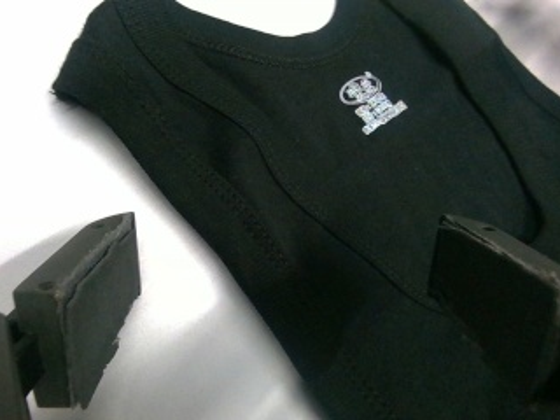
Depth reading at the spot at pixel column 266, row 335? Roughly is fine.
approx. 111 millimetres
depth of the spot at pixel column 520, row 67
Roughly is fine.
approx. 212 millimetres
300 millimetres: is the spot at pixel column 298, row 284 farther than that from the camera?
no
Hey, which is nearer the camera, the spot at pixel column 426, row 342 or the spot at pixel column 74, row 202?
the spot at pixel column 74, row 202
